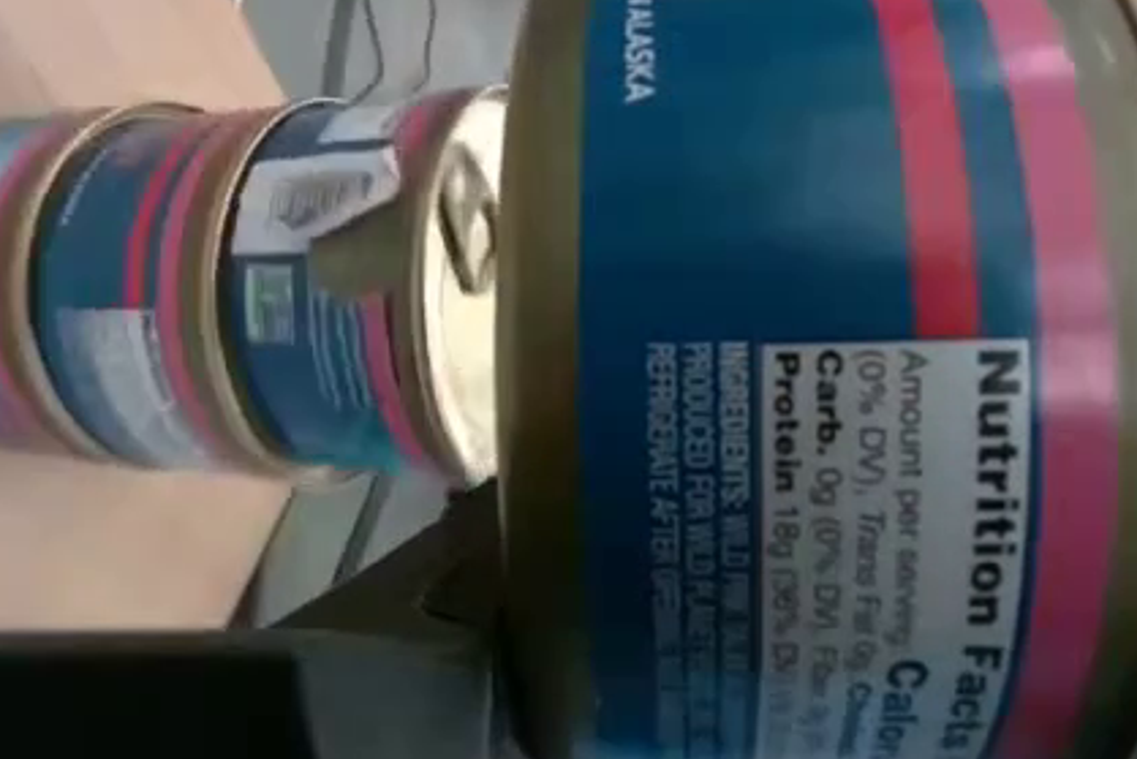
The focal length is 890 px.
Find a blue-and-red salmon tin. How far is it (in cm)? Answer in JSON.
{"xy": [306, 335], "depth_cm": 14.5}
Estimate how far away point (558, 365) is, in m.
0.06
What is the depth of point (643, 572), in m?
0.06
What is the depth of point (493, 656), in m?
0.07
